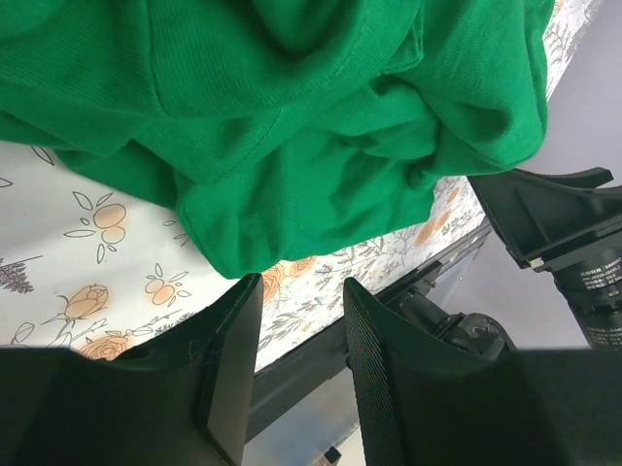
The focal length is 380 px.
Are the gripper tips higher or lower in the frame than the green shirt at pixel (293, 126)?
lower
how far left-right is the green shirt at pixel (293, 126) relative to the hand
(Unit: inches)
0.1 inches to the left
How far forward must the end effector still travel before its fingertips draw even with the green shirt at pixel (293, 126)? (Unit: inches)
1.6 inches
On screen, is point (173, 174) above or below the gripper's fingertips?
above
